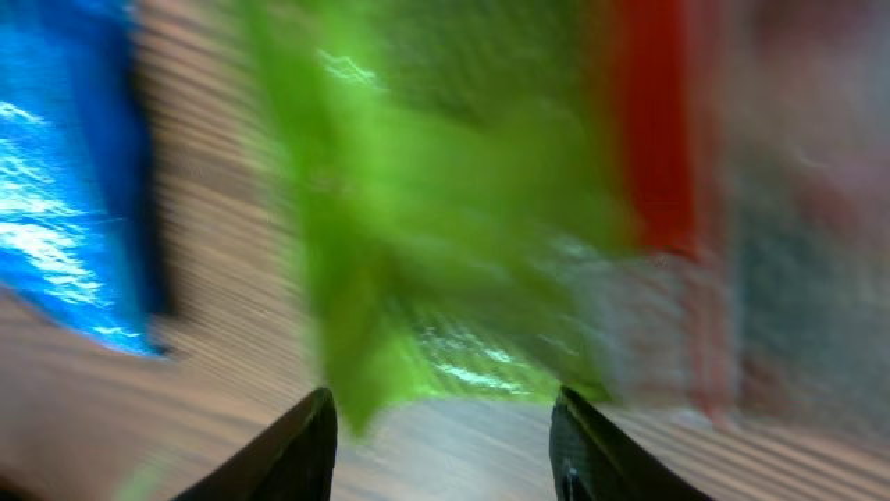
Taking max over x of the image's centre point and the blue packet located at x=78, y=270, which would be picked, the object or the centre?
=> The centre
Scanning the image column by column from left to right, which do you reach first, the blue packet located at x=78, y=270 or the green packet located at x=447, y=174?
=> The blue packet
